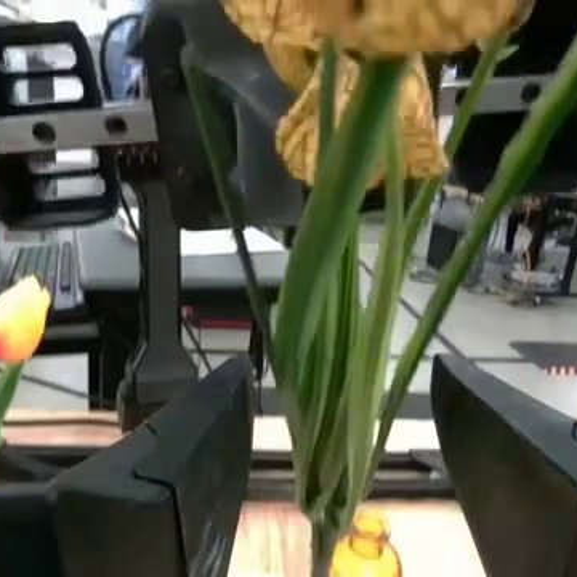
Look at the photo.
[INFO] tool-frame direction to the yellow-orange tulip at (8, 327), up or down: Down
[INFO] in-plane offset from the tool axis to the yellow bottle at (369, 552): Right by 1.8 inches, down by 10.6 inches
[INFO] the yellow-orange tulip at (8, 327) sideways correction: Left by 6.1 inches
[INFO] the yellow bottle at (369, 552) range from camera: 15.5 inches
